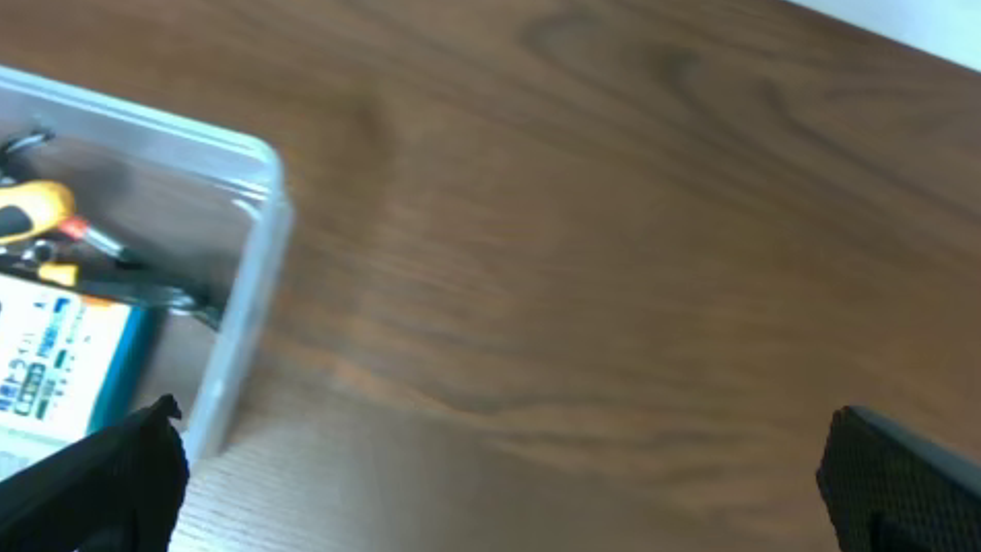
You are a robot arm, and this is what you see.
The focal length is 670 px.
### Along the gripper's pointing direction, how far is the fingertip plane from the container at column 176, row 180 in millimetres? Roughly is fine.
312 millimeters.

### From the wrist camera view, how far is the yellow-and-black handle from the fingertips in millimetres? Roughly is fine.
372 millimeters.

### For the next grasp on the container, shift left or shift right?
Left.

